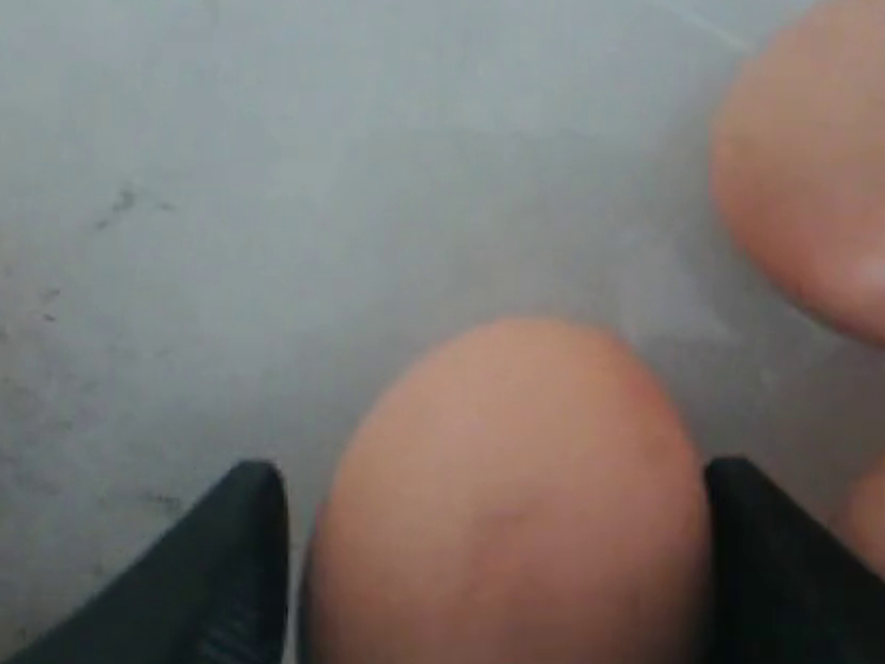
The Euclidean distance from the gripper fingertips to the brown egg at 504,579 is 2.5 centimeters.
